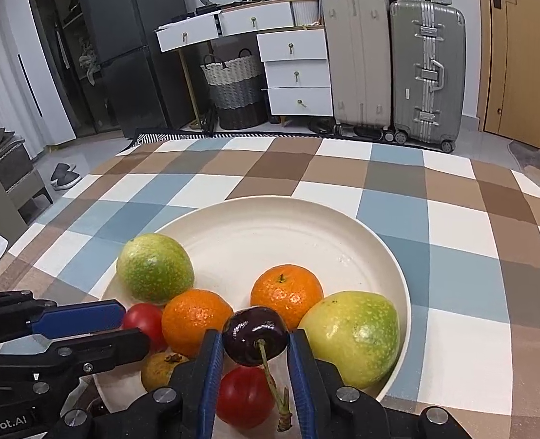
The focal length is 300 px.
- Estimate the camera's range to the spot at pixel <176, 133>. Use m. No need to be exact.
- Seen from the camera, the spot at pixel <176, 133> lies at a depth of 2.33m.
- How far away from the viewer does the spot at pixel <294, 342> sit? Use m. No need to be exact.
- The spot at pixel <294, 342> lies at roughly 0.10m from the camera.
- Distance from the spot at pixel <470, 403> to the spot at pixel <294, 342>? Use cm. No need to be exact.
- The estimated distance from the spot at pixel <470, 403> to the spot at pixel <294, 342> is 12cm.
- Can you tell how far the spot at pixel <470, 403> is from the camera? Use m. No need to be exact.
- From the viewpoint of this photo, the spot at pixel <470, 403> is 0.12m away.
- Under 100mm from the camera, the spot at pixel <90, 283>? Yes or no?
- no
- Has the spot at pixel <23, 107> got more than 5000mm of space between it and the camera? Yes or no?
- no
